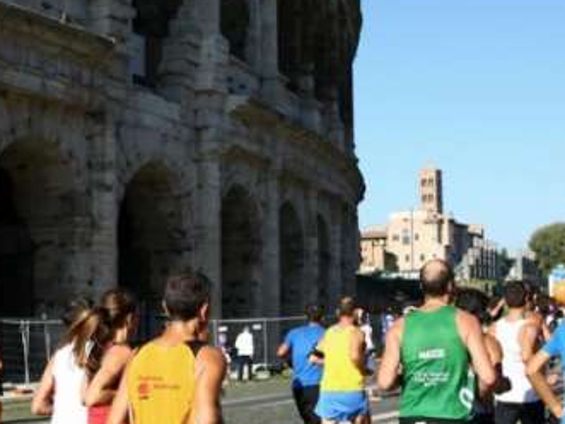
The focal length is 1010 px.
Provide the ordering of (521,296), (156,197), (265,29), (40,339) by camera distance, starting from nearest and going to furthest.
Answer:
1. (521,296)
2. (40,339)
3. (156,197)
4. (265,29)

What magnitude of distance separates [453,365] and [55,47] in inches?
615

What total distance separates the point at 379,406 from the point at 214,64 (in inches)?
403

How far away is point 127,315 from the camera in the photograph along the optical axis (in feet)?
19.7

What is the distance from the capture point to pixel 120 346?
18.8 feet

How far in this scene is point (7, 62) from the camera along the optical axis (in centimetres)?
1872

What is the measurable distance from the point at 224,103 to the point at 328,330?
1590 cm

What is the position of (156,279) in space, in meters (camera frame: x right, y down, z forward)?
(-3.13, 1.66, 24.81)

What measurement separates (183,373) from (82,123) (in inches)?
679

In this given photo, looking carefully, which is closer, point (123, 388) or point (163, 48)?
point (123, 388)

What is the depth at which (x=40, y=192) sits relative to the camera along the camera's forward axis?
20827mm

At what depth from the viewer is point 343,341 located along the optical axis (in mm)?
9468

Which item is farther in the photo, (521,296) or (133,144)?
(133,144)

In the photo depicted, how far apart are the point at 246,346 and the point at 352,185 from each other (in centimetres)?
1456

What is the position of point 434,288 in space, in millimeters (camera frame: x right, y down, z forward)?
(864, 439, 5863)

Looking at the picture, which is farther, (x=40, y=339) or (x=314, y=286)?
(x=314, y=286)

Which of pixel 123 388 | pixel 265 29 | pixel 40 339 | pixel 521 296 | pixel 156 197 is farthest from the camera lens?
pixel 265 29

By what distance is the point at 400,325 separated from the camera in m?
5.86

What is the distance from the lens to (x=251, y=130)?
1066 inches

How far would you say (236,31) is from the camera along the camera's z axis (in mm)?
29313

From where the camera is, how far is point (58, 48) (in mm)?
19801

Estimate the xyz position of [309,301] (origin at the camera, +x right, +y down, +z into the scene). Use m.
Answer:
(0.85, 2.83, 31.87)

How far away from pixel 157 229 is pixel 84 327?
18.6 meters
